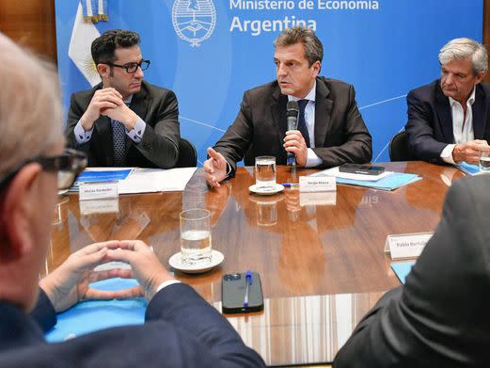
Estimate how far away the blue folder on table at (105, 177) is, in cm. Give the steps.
Opposite edges: (75, 182), (133, 170)
True size across the line of sight ≈ 28.9 cm
Size in pixels = √((133 − 75)² + (182 − 170)²) = 59 px
Focal length ≈ 560 px
Distance = focal length × true size / size in pixels = 560 × 28.9 / 59 = 274.3 cm
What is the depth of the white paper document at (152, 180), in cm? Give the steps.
Opposite edges: (118, 182), (191, 178)
True size across the line of sight ≈ 35.0 cm
Size in pixels = √((191 − 118)² + (182 − 178)²) = 73 px
Distance = focal length × true size / size in pixels = 560 × 35.0 / 73 = 268.5 cm
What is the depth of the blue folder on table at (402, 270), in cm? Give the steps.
Opposite edges: (390, 263), (414, 263)
True size across the line of sight ≈ 6.9 cm
Size in pixels = 414 − 390 = 24 px
Distance = focal length × true size / size in pixels = 560 × 6.9 / 24 = 161.0 cm
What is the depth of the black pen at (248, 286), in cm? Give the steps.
Opposite edges: (249, 270), (247, 307)
True size across the line of sight ≈ 9.5 cm
Size in pixels = √((249 − 247)² + (307 − 270)²) = 37 px
Distance = focal length × true size / size in pixels = 560 × 9.5 / 37 = 143.8 cm
